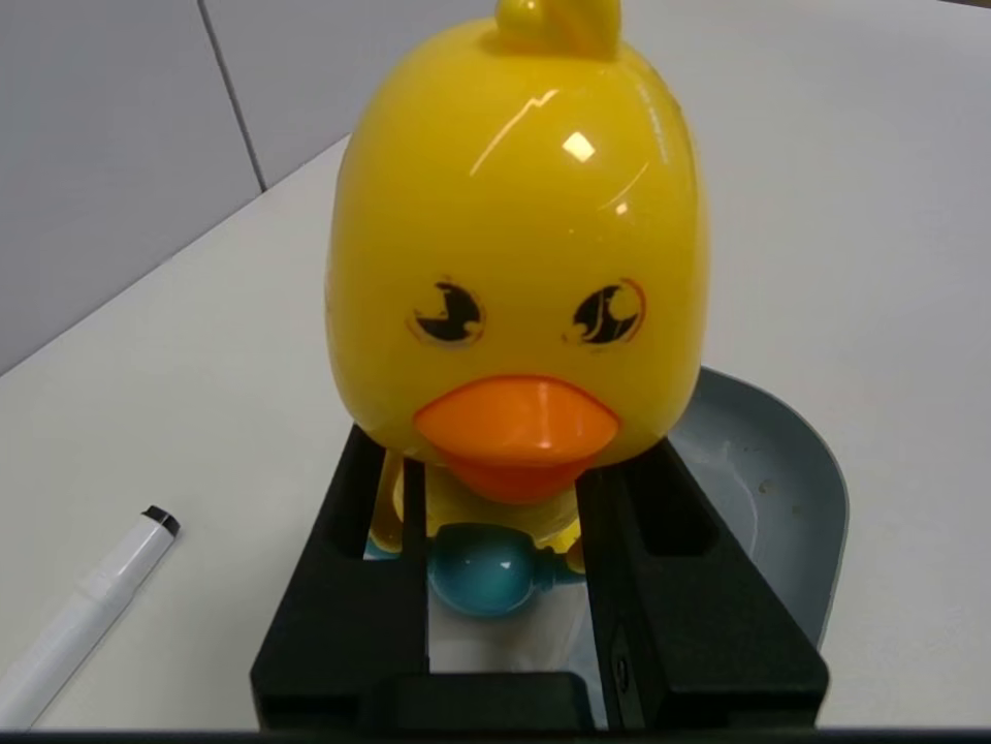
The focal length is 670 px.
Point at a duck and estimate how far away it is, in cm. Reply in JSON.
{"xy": [514, 238], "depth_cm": 7.4}
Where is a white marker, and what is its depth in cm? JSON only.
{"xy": [76, 620], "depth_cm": 22.0}
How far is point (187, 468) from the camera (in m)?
0.272
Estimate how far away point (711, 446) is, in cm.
23.9
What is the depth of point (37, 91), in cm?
27.9
